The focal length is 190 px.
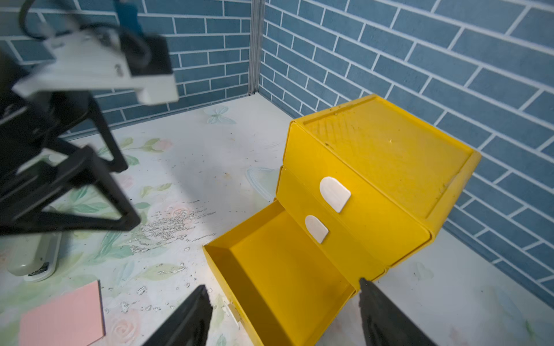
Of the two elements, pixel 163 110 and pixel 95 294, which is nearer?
pixel 95 294

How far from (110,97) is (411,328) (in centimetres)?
72.8

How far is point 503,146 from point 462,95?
122mm

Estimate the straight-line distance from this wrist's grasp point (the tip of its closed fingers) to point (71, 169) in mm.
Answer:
149

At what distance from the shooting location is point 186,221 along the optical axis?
0.380 metres

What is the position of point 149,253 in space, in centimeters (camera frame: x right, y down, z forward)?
(-22.1, 11.7, 33.0)

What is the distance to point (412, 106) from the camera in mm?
474

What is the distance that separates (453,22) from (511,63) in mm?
121

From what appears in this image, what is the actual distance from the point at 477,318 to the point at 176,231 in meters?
0.574

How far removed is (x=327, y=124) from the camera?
261 millimetres

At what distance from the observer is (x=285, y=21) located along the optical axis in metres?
0.638

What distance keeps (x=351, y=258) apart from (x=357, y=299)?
139 millimetres

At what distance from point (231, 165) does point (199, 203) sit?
12.9cm

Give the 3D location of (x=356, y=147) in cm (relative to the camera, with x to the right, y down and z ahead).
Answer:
(9.3, -3.6, 23.6)

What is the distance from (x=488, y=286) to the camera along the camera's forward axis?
1.324 ft

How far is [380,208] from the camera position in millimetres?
194

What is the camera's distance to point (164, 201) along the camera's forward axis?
40.0cm

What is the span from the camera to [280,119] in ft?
2.274

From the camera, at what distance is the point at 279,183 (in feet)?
1.068

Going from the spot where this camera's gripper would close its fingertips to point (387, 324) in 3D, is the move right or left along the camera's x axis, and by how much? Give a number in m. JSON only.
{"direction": "right", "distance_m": 0.037}

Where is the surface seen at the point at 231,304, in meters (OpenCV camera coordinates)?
(-0.072, 0.172, 0.288)

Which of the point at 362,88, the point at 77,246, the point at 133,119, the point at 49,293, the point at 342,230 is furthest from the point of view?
the point at 133,119

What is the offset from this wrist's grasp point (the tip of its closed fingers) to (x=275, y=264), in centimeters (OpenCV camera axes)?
(-0.9, 9.2, 25.8)

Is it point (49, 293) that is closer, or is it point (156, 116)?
point (49, 293)

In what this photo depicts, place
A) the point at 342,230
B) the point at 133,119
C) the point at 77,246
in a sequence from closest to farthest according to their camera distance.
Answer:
the point at 342,230, the point at 77,246, the point at 133,119

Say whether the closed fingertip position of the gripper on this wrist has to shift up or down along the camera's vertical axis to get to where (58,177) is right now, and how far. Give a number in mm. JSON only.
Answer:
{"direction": "up", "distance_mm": 52}

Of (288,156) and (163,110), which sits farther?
(163,110)
